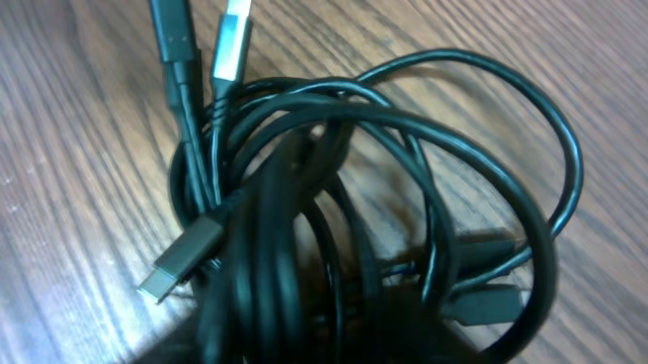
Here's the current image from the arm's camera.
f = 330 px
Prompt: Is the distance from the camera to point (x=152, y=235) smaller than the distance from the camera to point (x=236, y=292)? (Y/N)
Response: N.

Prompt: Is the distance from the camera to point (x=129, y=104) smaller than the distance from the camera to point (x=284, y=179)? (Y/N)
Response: N.

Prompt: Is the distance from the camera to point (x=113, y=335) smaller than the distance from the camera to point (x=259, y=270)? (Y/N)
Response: N.

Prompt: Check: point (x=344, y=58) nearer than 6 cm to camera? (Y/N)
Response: N.

